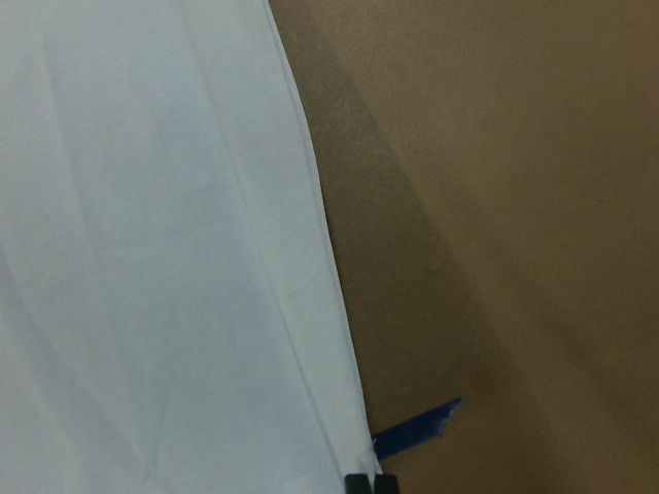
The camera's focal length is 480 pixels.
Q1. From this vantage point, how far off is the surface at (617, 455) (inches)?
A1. 7.3

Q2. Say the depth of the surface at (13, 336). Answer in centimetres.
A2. 24.1

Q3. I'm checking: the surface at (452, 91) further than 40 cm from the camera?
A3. nope

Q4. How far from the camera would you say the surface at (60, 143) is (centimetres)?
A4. 26.6

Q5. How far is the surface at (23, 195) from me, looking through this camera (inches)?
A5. 10.3

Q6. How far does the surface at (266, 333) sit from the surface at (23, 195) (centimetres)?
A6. 16.1

